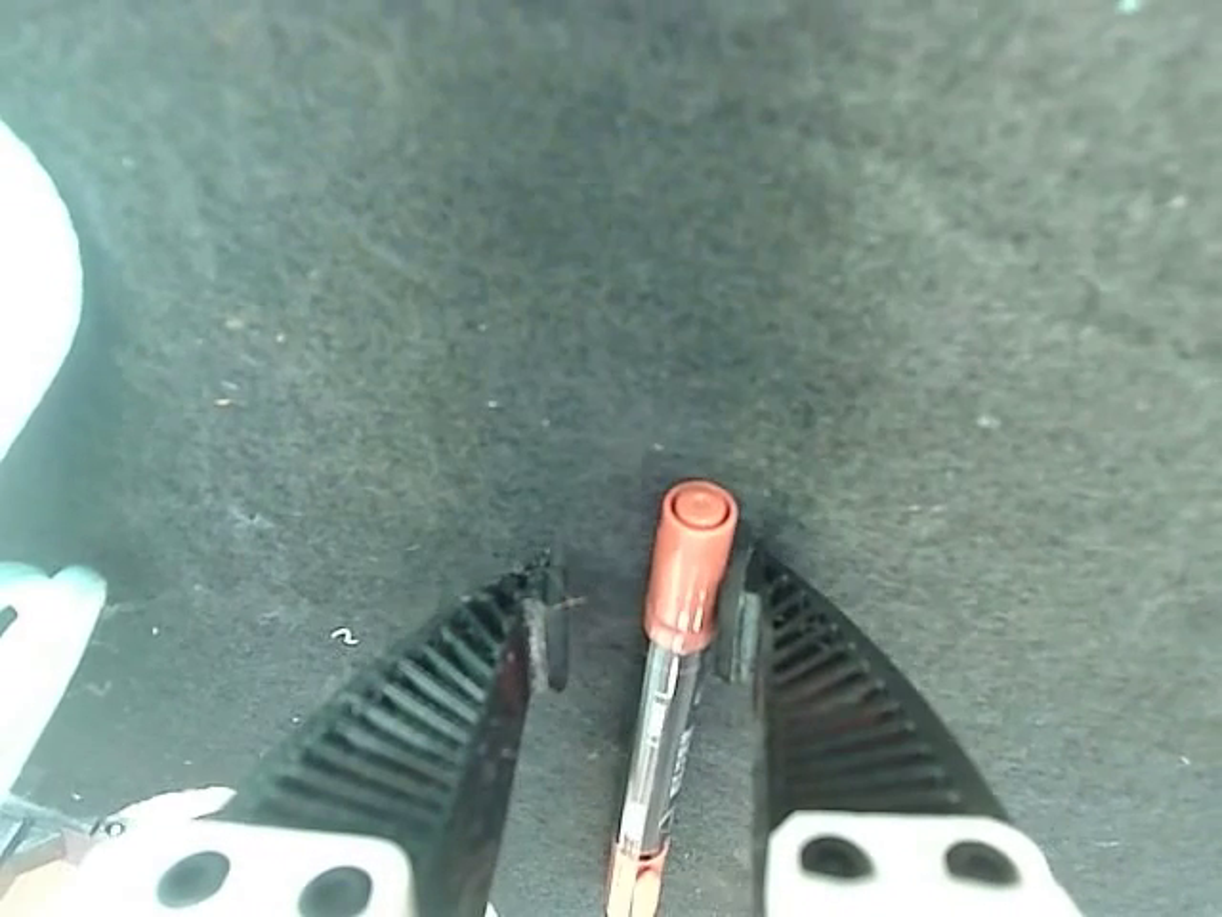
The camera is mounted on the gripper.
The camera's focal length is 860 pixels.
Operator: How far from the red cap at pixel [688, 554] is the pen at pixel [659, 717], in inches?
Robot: 1.5 in.
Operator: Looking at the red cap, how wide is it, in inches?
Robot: 0.4 in.
